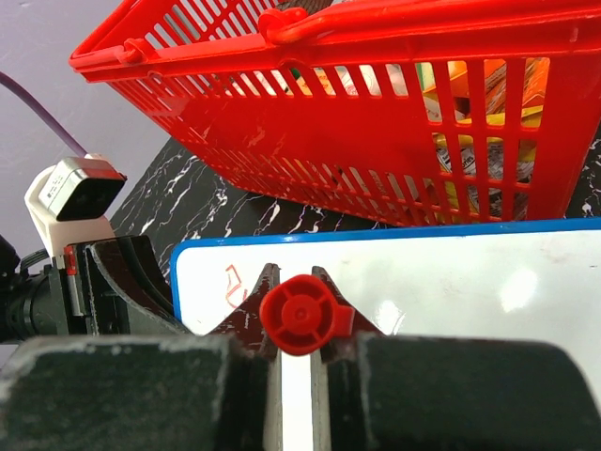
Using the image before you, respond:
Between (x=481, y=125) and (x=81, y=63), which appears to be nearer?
(x=481, y=125)

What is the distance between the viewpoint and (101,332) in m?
0.26

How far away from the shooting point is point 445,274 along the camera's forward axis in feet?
0.61

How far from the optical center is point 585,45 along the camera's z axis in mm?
116

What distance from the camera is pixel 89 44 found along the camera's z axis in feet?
1.17

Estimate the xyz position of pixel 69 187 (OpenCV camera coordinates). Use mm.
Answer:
(-158, -28, 245)

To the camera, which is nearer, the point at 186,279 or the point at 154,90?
the point at 186,279

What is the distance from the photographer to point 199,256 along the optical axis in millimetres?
251

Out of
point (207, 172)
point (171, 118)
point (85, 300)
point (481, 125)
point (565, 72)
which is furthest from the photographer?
point (207, 172)

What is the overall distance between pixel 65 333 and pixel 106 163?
124 mm

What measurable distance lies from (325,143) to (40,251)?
8.62 inches

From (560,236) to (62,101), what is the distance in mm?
694

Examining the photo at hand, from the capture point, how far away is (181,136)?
41.3 cm

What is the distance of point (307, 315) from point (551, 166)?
17.5 centimetres

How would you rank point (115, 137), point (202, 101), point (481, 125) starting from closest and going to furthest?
point (481, 125) → point (202, 101) → point (115, 137)

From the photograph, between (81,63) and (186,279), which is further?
(81,63)

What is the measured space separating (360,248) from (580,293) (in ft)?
0.34

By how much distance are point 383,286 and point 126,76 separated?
0.890ft

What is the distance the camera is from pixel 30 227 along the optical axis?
22.97 inches

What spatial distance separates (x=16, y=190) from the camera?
1.841 feet

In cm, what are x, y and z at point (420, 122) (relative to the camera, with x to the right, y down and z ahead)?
(6.5, -6.0, 20.5)

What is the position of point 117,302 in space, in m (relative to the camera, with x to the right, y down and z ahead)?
(-0.136, 0.053, 0.265)

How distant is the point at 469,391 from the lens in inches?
1.42
